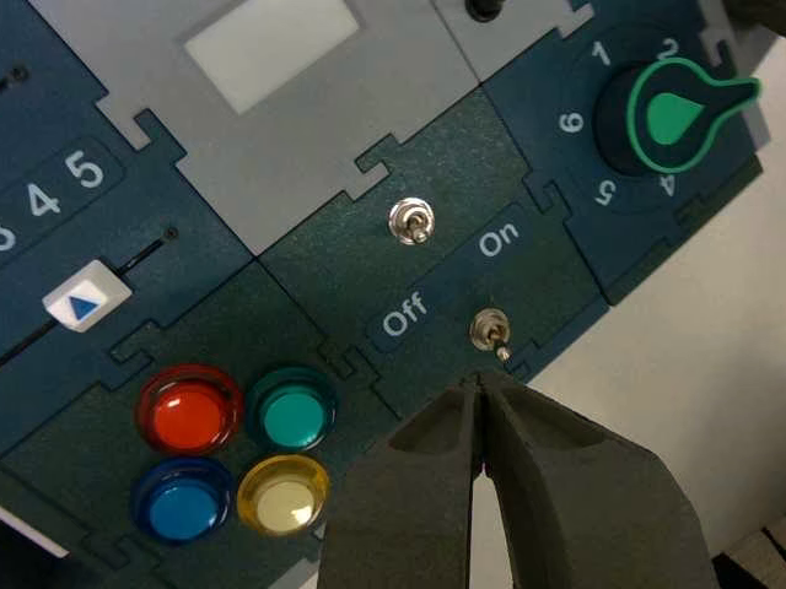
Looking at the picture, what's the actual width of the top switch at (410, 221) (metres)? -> 0.017 metres
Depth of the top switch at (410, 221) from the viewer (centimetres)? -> 19.2 centimetres
